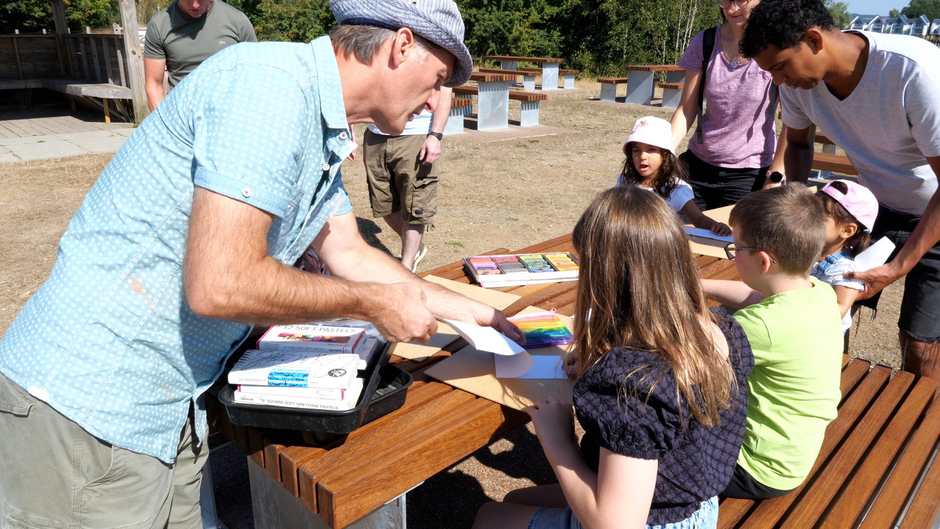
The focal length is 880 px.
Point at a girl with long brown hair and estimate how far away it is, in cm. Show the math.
Pixel: (638, 383)
Edge pixels: (621, 524), (661, 202)
Span in the image = sqrt((661 - 621)^2 + (524 - 202)^2) = 324 px
True span ≈ 65.0 cm
Depth = focal length * true span / span in the image = 880 * 65.0 / 324 = 176.5 cm
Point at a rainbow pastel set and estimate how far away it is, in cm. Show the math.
Pixel: (522, 268)
Edge pixels: (466, 270), (577, 267)
Span in the image = sqrt((577 - 466)^2 + (270 - 267)^2) = 111 px
True span ≈ 35.5 cm
Depth = focal length * true span / span in the image = 880 * 35.5 / 111 = 281.4 cm
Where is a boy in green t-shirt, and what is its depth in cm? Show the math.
Pixel: (782, 337)
Edge pixels: (779, 187), (785, 492)
Span in the image = sqrt((785 - 779)^2 + (492 - 187)^2) = 305 px
True span ≈ 71.2 cm
Depth = focal length * true span / span in the image = 880 * 71.2 / 305 = 205.4 cm
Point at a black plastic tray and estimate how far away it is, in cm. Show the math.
Pixel: (329, 421)
Edge pixels: (231, 421), (410, 385)
Span in the image = sqrt((410 - 231)^2 + (421 - 385)^2) = 183 px
True span ≈ 36.3 cm
Depth = focal length * true span / span in the image = 880 * 36.3 / 183 = 174.6 cm
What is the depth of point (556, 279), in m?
2.78
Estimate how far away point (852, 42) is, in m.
2.73
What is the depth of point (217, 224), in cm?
148.3
